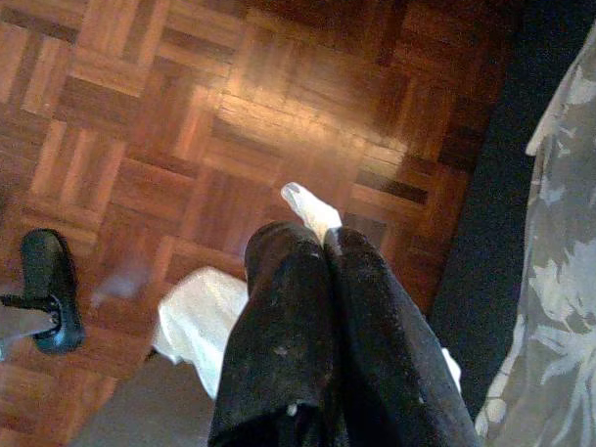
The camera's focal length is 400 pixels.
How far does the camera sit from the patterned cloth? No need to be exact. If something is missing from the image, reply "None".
0.37m.
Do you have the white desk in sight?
No.
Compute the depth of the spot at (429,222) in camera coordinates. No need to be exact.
0.70m.
